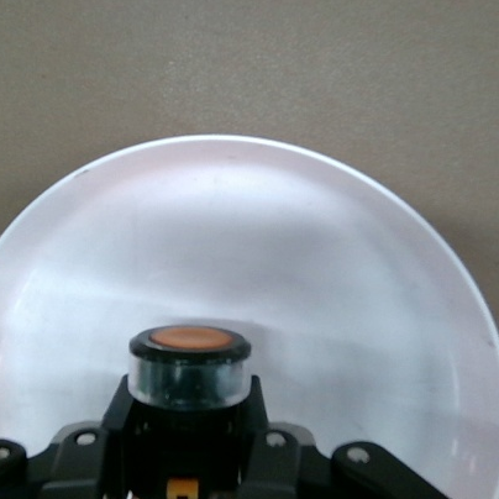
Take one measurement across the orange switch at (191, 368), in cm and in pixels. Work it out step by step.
Actual size ≈ 3.4 cm
Edge pixels: (129, 368), (246, 368)
Apparent size = 246 - 129 = 117 px
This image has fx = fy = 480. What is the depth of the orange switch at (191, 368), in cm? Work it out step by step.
Distance = focal length × actual size / apparent size = 480 × 3.4 / 117 = 13.9 cm
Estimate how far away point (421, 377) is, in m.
0.157
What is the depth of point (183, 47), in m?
0.165
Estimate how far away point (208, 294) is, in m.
0.165
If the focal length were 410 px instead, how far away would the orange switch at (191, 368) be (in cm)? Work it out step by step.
Distance = focal length × actual size / apparent size = 410 × 3.4 / 117 = 11.9 cm
